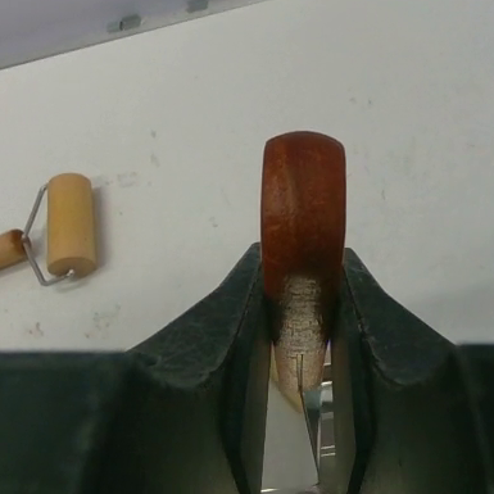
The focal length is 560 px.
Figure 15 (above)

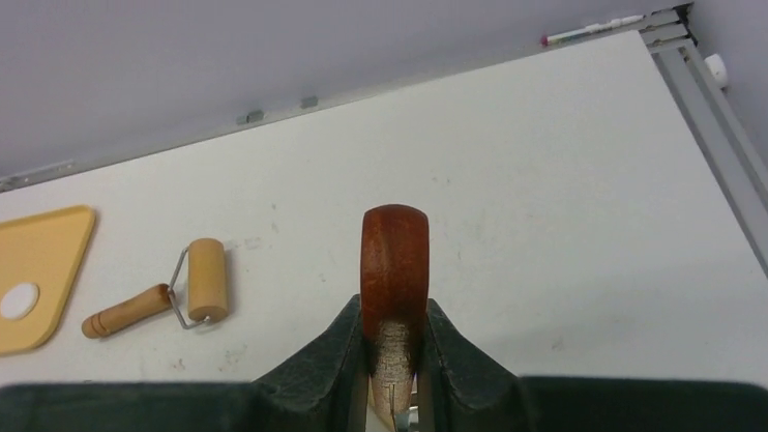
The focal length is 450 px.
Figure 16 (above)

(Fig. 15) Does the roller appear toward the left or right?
left
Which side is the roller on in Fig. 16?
left
